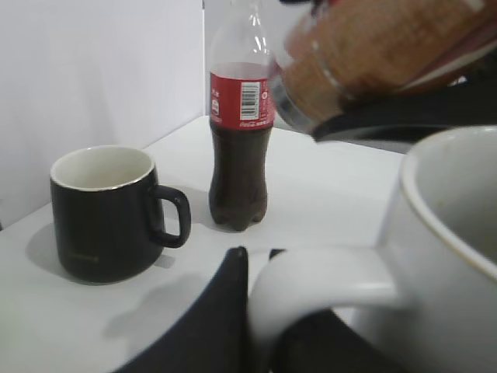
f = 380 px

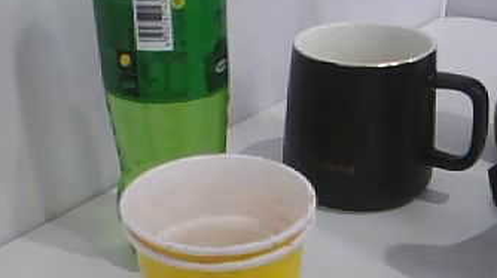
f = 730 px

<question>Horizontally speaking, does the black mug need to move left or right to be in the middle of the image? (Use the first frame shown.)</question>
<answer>right</answer>
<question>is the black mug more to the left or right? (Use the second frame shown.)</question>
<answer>right</answer>
